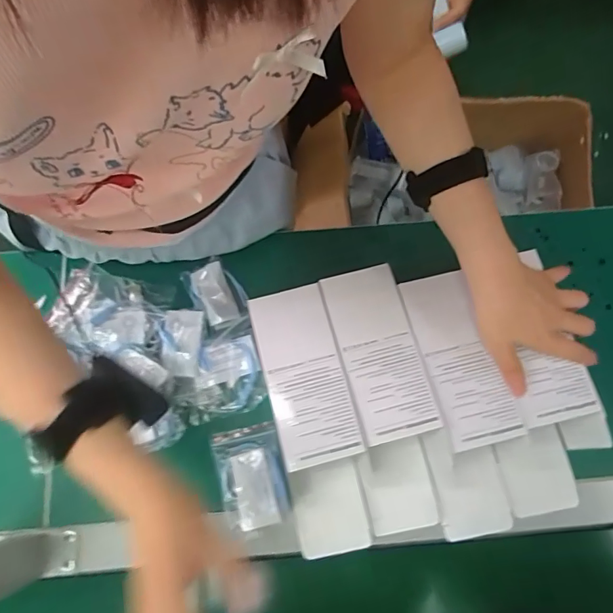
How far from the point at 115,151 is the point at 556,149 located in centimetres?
122.8

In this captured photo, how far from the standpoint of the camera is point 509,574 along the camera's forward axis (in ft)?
2.60

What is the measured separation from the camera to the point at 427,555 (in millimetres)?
732

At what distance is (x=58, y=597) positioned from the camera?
2.157 feet

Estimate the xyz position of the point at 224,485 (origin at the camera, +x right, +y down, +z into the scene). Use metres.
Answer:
(-0.082, 0.179, 0.454)

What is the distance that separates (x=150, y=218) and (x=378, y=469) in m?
0.32

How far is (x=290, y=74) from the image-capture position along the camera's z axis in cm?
22.8

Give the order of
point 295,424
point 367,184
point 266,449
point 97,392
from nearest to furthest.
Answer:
point 97,392, point 295,424, point 266,449, point 367,184

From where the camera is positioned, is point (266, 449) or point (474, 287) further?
point (266, 449)

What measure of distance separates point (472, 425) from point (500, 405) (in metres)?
0.03

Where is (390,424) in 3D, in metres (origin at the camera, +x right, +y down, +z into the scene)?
(0.075, 0.105, 0.406)

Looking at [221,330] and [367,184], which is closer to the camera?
[221,330]

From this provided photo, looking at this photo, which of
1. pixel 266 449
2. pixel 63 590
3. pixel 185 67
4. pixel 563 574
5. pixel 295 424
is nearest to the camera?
pixel 185 67

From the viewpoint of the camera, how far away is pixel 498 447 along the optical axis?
0.47 metres

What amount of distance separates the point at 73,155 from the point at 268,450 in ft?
1.09

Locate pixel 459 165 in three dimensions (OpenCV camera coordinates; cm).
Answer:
(12.2, -11.2, 36.3)

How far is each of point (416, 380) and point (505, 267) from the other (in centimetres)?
12.4

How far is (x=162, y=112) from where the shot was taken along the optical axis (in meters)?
0.21

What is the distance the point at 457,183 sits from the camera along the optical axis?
0.37 m

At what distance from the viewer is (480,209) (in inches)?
14.59

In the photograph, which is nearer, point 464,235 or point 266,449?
point 464,235

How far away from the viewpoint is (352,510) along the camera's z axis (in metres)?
0.45

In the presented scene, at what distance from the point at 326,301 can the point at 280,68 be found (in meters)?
0.24
